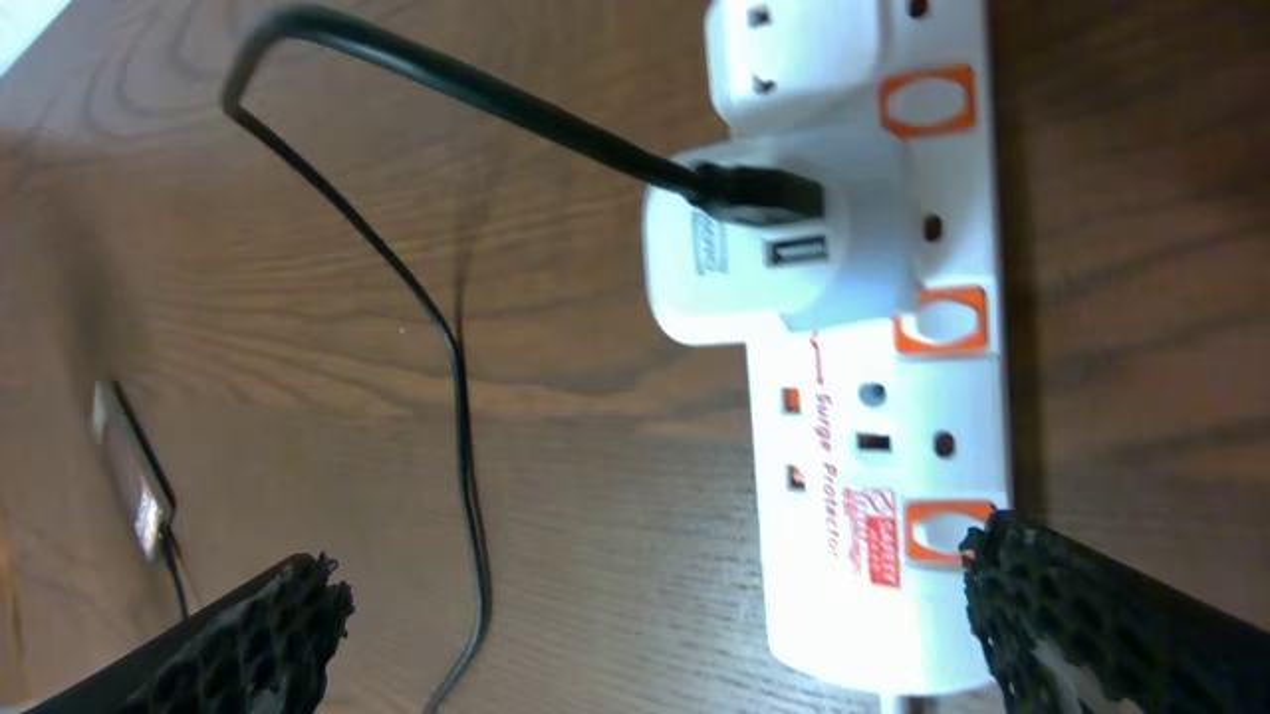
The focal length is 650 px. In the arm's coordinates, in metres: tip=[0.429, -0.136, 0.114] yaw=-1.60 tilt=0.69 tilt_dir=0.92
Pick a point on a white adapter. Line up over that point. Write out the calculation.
White adapter: pixel (854, 294)
Spot straight below the gripper: (833, 467)
Error right in the picture: about 0.014 m
Error up in the picture: about 0.045 m
Picture right, in the arm's axes = (cos(yaw), sin(yaw)) = (cos(-1.60), sin(-1.60)) = (-0.029, -1.000)
Picture up, in the arm's axes = (-sin(yaw), cos(yaw)) = (1.000, -0.029)
Move = error right * picture right + error up * picture up = 0.014 * (-0.029, -1.000) + 0.045 * (1.000, -0.029) = (0.045, -0.015) m
Goal = tip + move = (0.429, -0.136) + (0.045, -0.015) = (0.474, -0.151) m
Length of the move = sqrt(0.045^2 + (-0.015)^2) = 0.047 m
Lined up before the move (within 0.02 m)? 0.047 >= 0.02, so no
